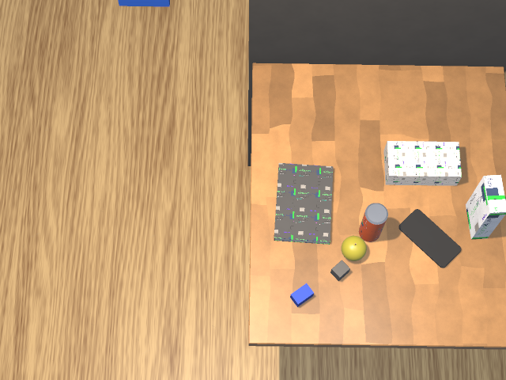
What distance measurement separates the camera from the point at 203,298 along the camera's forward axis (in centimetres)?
285.9

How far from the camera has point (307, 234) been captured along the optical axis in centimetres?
219.8

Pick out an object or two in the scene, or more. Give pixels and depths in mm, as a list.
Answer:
- can (373, 222): 2090 mm
- phone (429, 238): 2208 mm

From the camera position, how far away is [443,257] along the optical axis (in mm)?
2191

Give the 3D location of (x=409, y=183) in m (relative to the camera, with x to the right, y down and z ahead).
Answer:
(0.386, -0.017, 2.255)

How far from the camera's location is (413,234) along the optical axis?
2.212 m

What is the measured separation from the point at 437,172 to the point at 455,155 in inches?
2.50

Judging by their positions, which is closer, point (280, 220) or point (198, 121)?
point (280, 220)

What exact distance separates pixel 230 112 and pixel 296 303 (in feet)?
3.628

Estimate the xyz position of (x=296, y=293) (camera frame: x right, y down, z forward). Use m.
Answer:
(0.100, 0.240, 2.135)

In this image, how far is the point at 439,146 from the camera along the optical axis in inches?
88.29

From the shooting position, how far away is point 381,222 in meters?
2.090

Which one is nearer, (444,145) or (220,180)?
(444,145)

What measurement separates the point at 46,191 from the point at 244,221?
654 millimetres

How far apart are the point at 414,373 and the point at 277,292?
2.666 ft

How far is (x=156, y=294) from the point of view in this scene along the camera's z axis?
9.390 feet

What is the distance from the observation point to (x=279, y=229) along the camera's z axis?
2201mm

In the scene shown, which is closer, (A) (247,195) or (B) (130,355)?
(B) (130,355)
